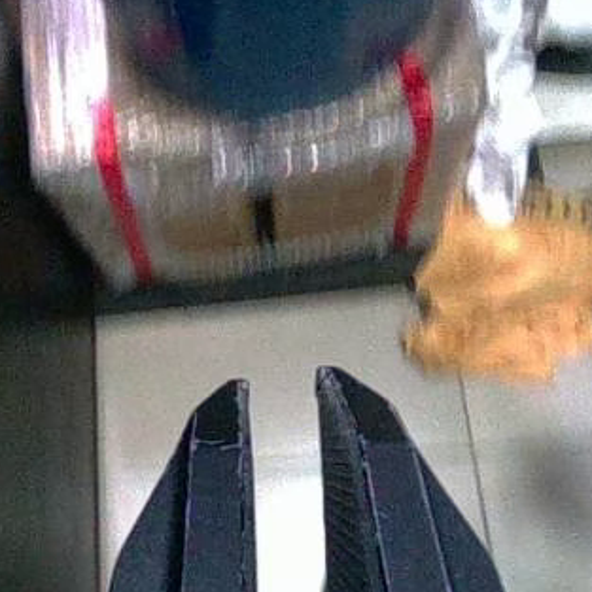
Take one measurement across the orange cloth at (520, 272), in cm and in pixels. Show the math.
True size ≈ 18.0 cm
Opposite edges: (504, 377), (534, 186)
Apparent size = sqrt((534 - 504)^2 + (377 - 186)^2) = 193 px
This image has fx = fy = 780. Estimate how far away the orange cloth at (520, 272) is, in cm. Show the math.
Depth = focal length * true size / apparent size = 780 * 18.0 / 193 = 72.7 cm
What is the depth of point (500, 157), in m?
0.707
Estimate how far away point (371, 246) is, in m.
0.709
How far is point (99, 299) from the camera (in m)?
0.760
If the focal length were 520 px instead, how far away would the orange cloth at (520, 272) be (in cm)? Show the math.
Depth = focal length * true size / apparent size = 520 * 18.0 / 193 = 48.5 cm
